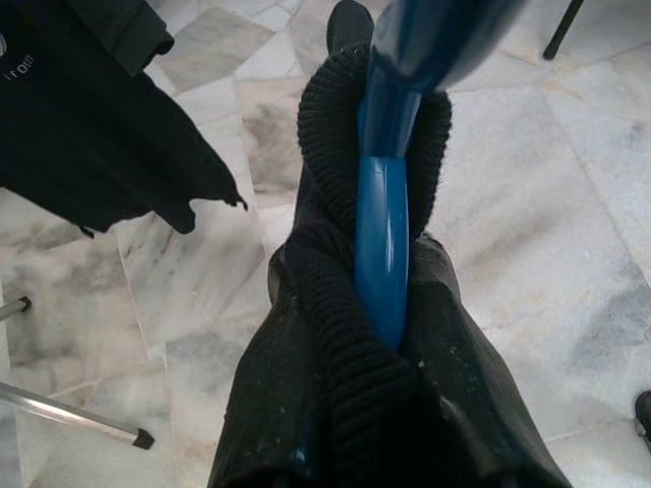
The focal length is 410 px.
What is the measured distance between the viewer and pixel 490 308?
706mm

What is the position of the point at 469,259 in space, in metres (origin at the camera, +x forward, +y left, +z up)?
(0.738, -0.261, -0.023)

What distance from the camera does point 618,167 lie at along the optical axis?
2.432ft

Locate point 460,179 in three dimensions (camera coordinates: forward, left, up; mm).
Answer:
(791, -262, 131)

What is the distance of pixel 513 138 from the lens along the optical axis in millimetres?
799

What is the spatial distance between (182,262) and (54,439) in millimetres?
425

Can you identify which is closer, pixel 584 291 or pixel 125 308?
pixel 584 291

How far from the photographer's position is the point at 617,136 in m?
0.761

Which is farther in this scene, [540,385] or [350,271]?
[540,385]

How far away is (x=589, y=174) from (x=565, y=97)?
0.578 feet

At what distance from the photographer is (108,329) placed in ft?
2.819

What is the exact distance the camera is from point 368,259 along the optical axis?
0.068 m

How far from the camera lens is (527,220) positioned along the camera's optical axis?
74.4 cm

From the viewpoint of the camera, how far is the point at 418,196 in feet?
0.264

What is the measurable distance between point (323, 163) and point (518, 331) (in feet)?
2.276

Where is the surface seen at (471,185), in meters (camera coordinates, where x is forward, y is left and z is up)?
(0.783, -0.281, 0.118)

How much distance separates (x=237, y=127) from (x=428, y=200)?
0.931m

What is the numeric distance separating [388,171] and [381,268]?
0.017 m

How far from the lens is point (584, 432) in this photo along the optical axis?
60.5 centimetres

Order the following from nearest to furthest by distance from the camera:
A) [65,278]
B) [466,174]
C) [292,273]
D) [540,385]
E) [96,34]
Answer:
[292,273] → [96,34] → [540,385] → [466,174] → [65,278]

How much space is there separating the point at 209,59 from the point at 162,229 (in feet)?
1.540

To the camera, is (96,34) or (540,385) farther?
(540,385)

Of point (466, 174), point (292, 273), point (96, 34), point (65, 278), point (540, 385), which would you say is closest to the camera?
point (292, 273)
